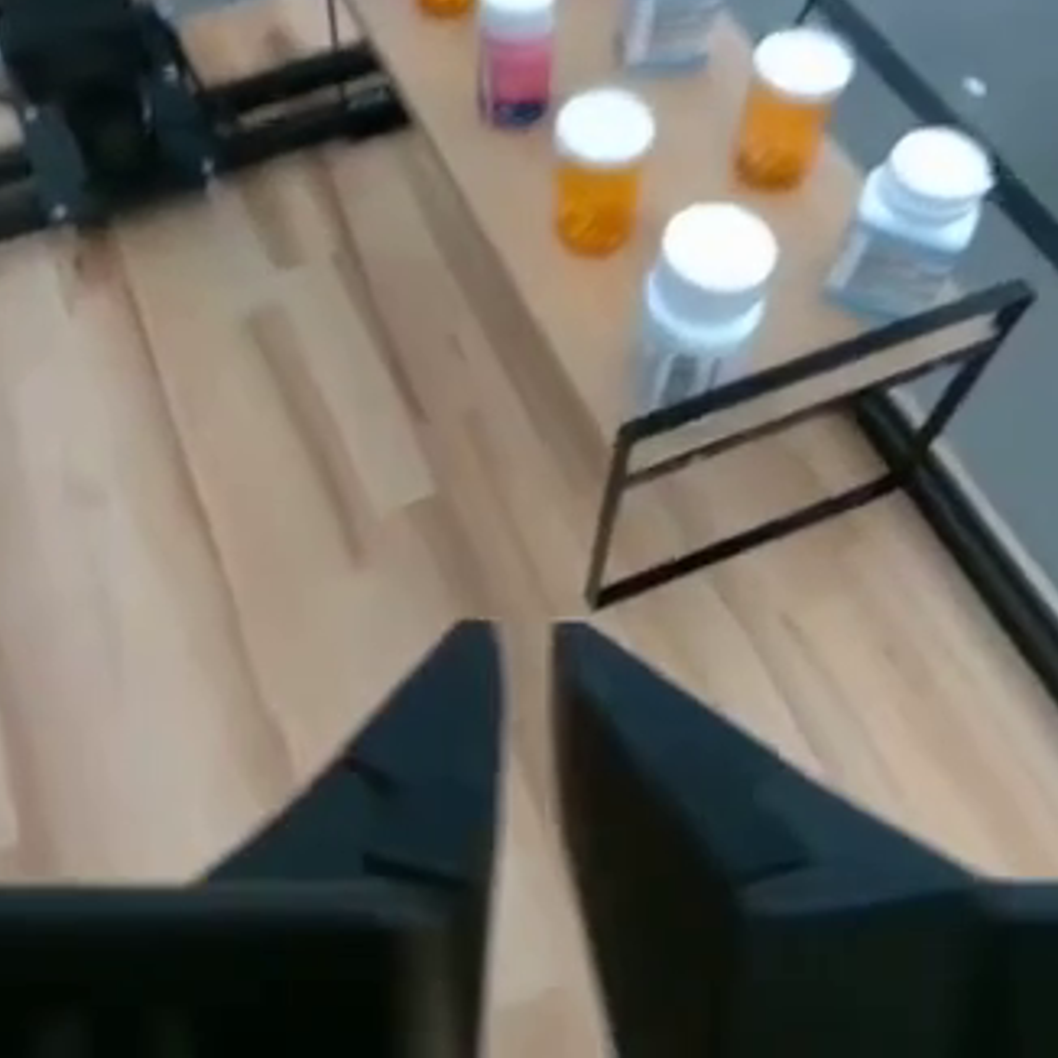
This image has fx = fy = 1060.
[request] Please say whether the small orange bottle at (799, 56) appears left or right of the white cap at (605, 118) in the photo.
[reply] Right
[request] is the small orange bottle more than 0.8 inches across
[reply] Yes
